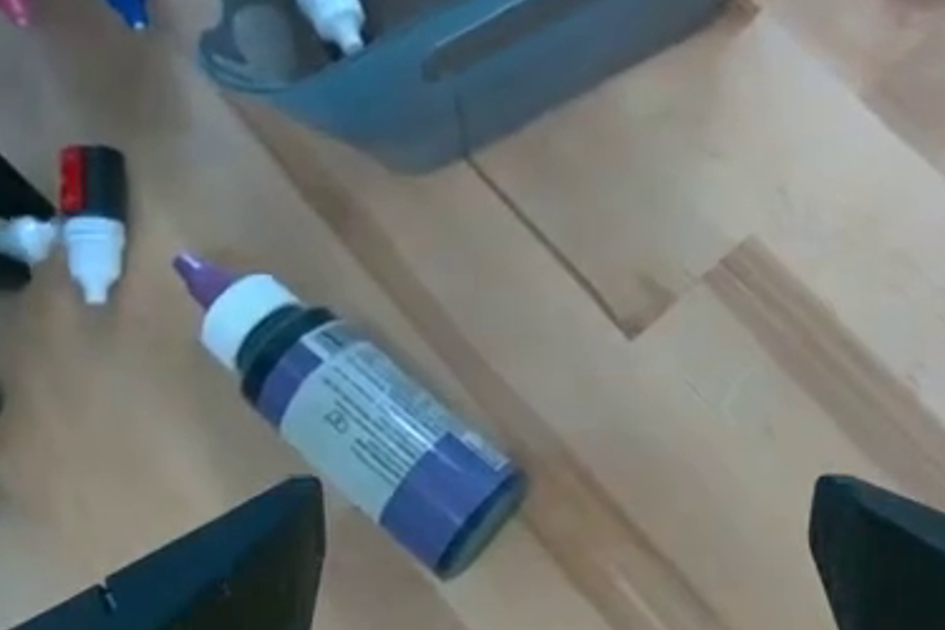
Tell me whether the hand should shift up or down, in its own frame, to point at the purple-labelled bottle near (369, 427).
down
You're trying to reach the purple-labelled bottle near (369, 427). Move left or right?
left
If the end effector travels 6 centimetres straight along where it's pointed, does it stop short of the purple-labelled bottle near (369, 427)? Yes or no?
yes
